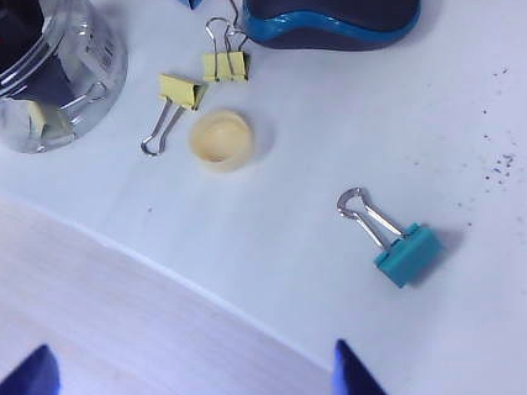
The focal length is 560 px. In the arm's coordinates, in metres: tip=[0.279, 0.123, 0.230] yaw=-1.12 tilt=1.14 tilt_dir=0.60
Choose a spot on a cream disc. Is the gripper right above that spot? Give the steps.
Cream disc: pixel (221, 137)
Spot straight below the gripper: below the image
Error right in the image ≈ -0.055 m
Error up in the image ≈ 0.139 m
Image right, in the arm's axes = (cos(yaw), sin(yaw)) = (cos(-1.12), sin(-1.12)) = (0.436, -0.900)
Image up, in the arm's axes = (-sin(yaw), cos(yaw)) = (0.900, 0.436)
Move = error right × image right + error up × image up = -0.055 × (0.436, -0.900) + 0.139 × (0.900, 0.436) = (0.101, 0.110) m
New position = tip + move = (0.279, 0.123) + (0.101, 0.110) = (0.380, 0.233) m
Distance to move = √(0.101² + 0.110²) = 0.149 m
Lined up (within 0.02 m)? 0.149 ≥ 0.02, so no
